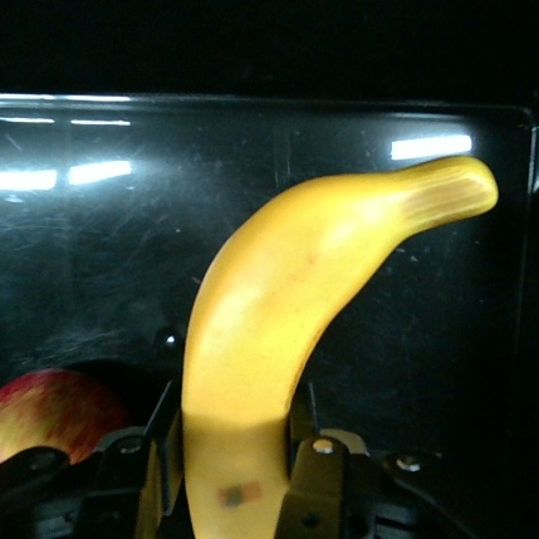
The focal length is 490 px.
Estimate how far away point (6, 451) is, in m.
0.156
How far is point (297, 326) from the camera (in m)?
0.135
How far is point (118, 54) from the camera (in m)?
0.162
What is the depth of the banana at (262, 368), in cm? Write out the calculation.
Real span ≈ 10.9 cm
Endpoints: (186, 483), (394, 171)
Apparent span = √((394 − 186)² + (483 − 171)²) = 375 px
Distance = focal length × real span / apparent span = 490 × 10.9 / 375 = 14.2 cm
